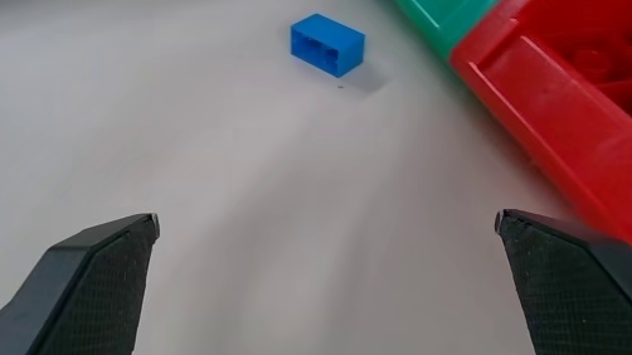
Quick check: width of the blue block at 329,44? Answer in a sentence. Width-wise, the blue block at 329,44 comes in at 2 cm.
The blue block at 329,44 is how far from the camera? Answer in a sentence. From the viewpoint of this photo, the blue block at 329,44 is 23 cm away.
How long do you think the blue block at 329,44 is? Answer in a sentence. In the real world, the longest dimension of the blue block at 329,44 is about 4 cm.
